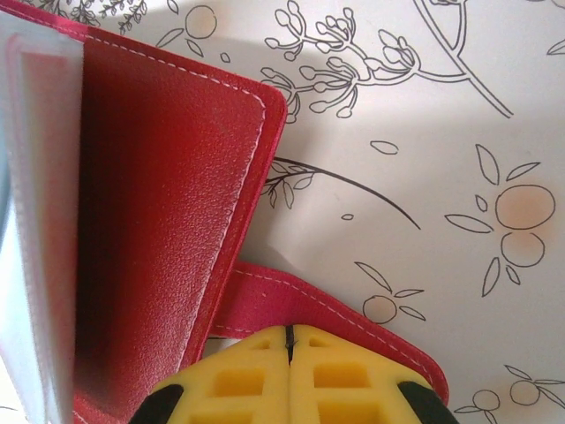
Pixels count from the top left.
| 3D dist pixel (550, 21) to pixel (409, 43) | 30 millimetres |
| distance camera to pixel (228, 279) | 88 millimetres |
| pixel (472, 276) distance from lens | 85 millimetres |
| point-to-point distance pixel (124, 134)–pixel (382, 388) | 82 millimetres |
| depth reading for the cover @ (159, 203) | 89 millimetres |
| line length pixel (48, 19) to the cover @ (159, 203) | 58 millimetres |
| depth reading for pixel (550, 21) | 76 millimetres |
